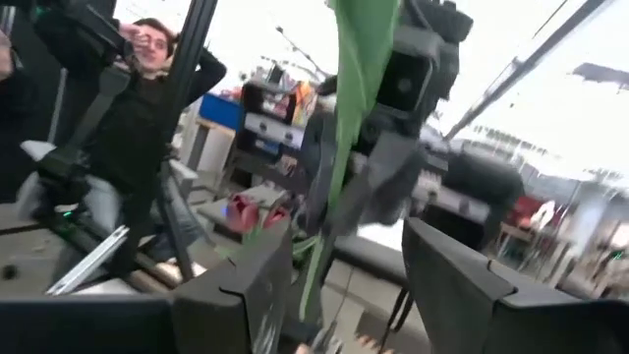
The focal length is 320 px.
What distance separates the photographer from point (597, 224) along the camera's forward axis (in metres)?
3.628

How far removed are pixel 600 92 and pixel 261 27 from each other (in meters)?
3.529

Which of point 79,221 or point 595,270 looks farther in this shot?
point 595,270

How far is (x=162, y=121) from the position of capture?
56.2 centimetres

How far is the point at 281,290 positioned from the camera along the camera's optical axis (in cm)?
8.6

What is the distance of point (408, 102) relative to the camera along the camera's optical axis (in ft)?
0.649

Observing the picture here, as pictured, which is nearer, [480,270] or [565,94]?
[480,270]

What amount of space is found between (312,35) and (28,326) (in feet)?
13.118

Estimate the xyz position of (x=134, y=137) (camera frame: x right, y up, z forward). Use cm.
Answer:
(-40.9, 9.0, 69.8)

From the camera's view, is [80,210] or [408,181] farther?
[80,210]

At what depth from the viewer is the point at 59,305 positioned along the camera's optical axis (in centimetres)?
3.4

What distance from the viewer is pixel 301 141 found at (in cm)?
21.6

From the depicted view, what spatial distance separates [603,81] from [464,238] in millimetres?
3735

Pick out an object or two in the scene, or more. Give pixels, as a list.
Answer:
- green stem (342, 147)

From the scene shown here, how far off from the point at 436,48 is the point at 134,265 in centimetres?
69.0

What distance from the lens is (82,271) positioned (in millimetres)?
557

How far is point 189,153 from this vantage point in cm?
230.2

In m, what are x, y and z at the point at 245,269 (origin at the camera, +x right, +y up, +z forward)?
(-0.016, -0.020, 0.068)
